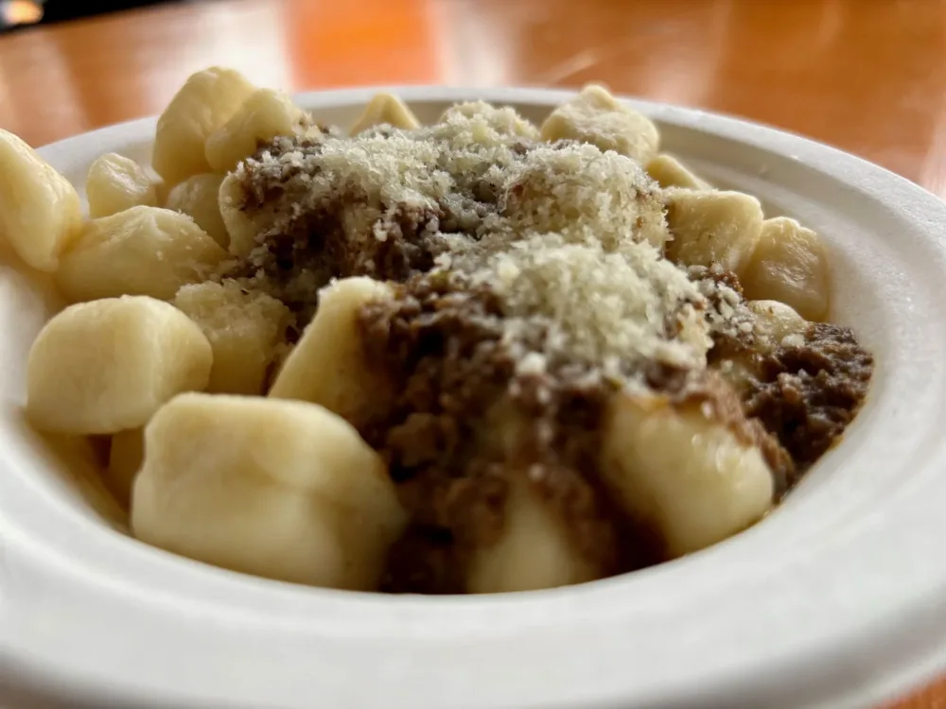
camera to the brown ragu sauce distance pls
No need to be exact. Tell me briefly.
Answer: The depth is 137 millimetres.
For my depth test, please say which of point (879,442) and point (592,106) is the farther object. Tell me briefly.
Answer: The farther one is point (592,106).
Looking at this photo, what's the depth of the potato dumpling at (266,491)? No need to be exact. Tell me briefly.
Answer: Roughly 131 millimetres.
The brown ragu sauce at (524,329) is how far from the potato dumpling at (266,491)? No need to be exact. Tell me briefly.
Answer: They're about 31 millimetres apart.
What depth does the camera see point (434,196) at? No need to be exact. Tell me briefly.
Answer: It's 167 millimetres away.
From this vantage point, how far off is point (487,359)? No need to be exact. Tell me briefly.
Answer: Approximately 137 millimetres.
